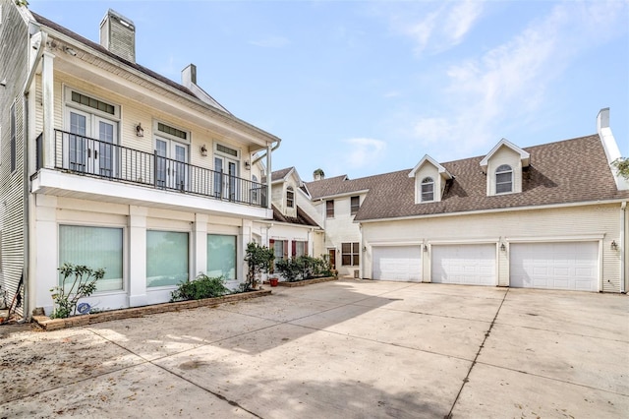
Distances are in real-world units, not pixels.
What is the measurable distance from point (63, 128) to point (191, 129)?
12.4 ft

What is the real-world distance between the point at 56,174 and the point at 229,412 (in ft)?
21.9

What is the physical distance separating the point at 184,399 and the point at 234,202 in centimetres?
830

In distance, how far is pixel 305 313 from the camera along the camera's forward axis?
8.52 meters

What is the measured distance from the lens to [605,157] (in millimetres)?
12852

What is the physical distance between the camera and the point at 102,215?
842 cm

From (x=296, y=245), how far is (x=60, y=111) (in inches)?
505

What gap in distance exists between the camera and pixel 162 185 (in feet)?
31.7

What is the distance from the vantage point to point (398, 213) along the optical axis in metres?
17.0

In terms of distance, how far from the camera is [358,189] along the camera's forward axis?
21.4m

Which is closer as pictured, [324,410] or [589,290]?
[324,410]

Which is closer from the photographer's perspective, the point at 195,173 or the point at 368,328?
the point at 368,328

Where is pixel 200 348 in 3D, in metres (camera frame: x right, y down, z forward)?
(-2.11, 2.58, 5.44)

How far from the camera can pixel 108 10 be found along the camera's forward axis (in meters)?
11.2

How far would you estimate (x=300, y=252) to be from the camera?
18.6 metres

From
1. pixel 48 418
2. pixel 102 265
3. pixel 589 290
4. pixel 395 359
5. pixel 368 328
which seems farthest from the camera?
pixel 589 290

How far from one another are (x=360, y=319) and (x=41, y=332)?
7.25 meters

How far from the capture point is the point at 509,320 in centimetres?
768

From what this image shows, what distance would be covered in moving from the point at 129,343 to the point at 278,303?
199 inches

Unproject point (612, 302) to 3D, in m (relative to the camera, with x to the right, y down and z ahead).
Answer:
(10.17, 3.17, 9.98)

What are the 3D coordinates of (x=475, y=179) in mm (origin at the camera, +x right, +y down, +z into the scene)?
(8773, -1637, 15992)

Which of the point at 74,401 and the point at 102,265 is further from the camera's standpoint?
the point at 102,265

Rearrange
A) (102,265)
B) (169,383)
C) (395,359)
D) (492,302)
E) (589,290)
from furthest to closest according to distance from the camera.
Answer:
(589,290)
(492,302)
(102,265)
(395,359)
(169,383)
